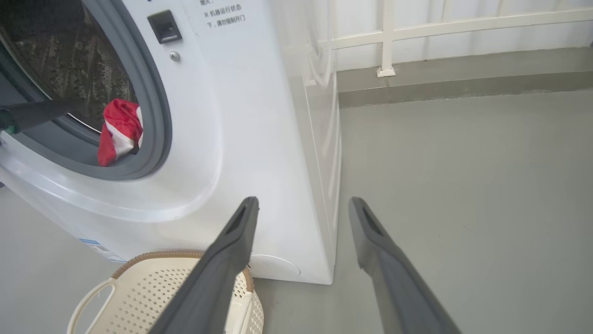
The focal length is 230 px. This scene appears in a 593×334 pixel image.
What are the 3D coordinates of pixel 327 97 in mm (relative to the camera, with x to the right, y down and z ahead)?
(58, -161, 408)

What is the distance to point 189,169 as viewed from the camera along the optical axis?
0.302 metres

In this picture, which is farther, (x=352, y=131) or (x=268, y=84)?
(x=352, y=131)

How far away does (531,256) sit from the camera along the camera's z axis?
43.5 cm

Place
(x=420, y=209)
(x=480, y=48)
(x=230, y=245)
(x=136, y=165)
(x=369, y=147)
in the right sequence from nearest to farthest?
(x=230, y=245) < (x=136, y=165) < (x=420, y=209) < (x=369, y=147) < (x=480, y=48)

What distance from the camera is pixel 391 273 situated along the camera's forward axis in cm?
6.8

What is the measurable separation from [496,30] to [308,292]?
4.297 ft

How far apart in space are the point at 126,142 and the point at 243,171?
0.823ft

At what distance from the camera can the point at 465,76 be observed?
0.872 meters

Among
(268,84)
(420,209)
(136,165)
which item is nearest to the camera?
(268,84)

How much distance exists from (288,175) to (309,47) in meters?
0.149

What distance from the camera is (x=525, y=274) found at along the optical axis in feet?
1.361

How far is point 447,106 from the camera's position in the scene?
876 millimetres

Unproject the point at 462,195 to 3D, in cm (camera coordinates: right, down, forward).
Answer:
(42.9, 2.3, 57.2)

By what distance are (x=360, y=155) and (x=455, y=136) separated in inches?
12.62

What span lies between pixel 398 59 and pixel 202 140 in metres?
1.165

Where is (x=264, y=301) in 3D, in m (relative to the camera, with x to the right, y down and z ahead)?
(-0.066, 0.244, 0.480)

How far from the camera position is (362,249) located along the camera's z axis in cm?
8.7

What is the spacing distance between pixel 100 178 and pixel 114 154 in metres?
0.049

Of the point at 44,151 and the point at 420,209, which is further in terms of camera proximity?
the point at 420,209

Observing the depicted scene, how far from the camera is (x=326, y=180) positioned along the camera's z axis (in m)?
0.383

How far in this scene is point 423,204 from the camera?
0.578m

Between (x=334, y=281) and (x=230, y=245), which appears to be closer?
(x=230, y=245)
